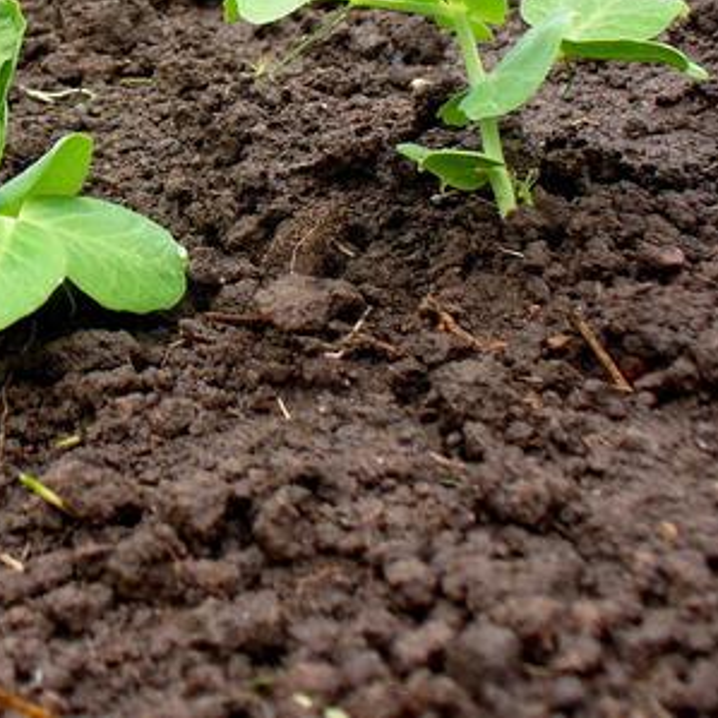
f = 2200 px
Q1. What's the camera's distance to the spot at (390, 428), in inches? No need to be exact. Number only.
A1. 16

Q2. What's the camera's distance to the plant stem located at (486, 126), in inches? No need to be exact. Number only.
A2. 18

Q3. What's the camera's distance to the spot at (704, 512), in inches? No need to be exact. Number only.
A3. 15

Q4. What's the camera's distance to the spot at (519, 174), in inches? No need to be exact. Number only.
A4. 18

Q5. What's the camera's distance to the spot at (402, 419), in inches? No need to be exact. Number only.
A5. 16

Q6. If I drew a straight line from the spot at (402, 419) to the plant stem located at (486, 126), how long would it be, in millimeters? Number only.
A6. 68

